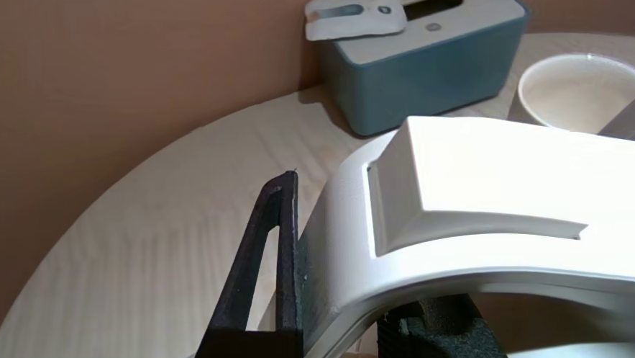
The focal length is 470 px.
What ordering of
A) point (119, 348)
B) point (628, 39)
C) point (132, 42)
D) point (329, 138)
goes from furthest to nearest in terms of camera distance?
point (628, 39)
point (329, 138)
point (132, 42)
point (119, 348)

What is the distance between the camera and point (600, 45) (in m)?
0.558

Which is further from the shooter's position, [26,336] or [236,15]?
[236,15]

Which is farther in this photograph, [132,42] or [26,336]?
[132,42]

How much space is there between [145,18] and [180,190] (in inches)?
6.16

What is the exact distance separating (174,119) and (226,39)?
104 millimetres

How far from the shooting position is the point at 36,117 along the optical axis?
1.428ft

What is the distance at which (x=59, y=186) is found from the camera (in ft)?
1.643

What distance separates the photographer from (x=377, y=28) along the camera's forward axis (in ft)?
1.435

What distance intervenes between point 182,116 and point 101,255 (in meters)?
0.174

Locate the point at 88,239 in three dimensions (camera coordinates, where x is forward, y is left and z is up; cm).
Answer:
(41.6, 20.9, -5.5)

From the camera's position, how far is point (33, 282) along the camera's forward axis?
0.388 meters

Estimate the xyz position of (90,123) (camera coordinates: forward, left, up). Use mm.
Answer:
(463, 228, 56)

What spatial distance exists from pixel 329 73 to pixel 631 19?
0.484 meters

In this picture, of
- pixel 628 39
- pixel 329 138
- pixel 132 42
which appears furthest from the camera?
pixel 628 39

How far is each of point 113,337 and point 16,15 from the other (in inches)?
10.51

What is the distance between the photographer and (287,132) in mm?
495

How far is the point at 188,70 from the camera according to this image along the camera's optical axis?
46.6 cm

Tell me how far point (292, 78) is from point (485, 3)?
0.204 meters

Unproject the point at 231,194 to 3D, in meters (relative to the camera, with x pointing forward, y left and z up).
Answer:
(0.442, 0.082, -0.015)

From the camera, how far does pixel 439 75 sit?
45.3 centimetres

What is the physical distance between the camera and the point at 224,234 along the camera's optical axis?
409 millimetres

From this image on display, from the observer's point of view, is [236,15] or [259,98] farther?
[259,98]
